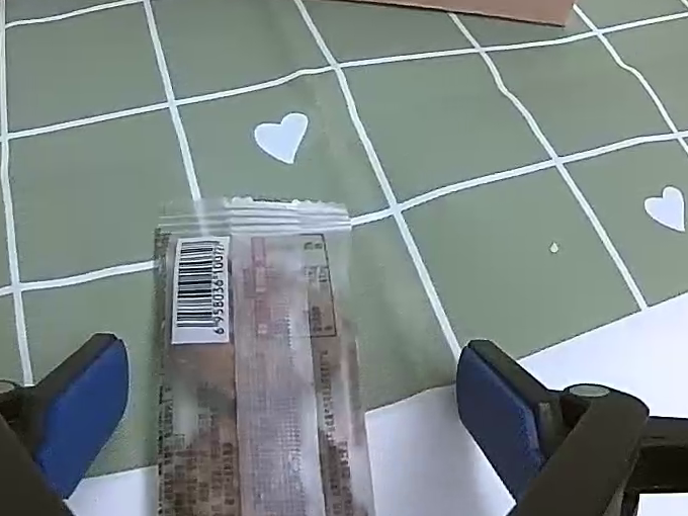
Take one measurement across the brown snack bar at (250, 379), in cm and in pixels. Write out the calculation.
Physical size ≈ 4.4 cm
Edge pixels: (159, 379), (358, 379)
Apparent size = 358 − 159 = 199 px
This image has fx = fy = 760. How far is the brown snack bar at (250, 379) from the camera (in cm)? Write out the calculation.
Distance from the camera = focal length × physical size ÷ apparent size = 760 × 4.4 ÷ 199 = 16.8 cm
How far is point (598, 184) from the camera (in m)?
0.198
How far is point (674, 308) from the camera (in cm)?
17.4
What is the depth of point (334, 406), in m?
0.159
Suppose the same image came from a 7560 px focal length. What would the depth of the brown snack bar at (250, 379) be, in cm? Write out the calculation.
Distance from the camera = focal length × physical size ÷ apparent size = 7560 × 4.4 ÷ 199 = 167.2 cm
